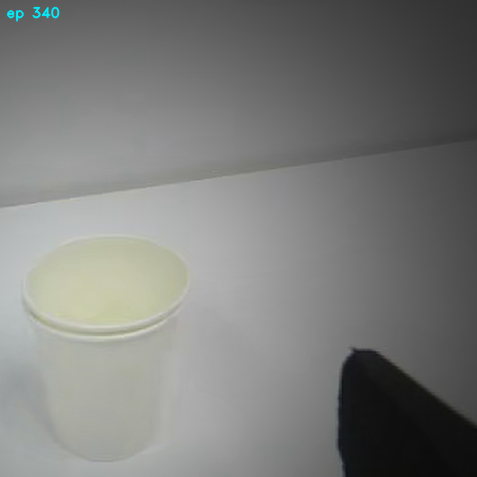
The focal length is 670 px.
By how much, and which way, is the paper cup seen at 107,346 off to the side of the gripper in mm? left: 19
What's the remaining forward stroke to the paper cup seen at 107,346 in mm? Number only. 131
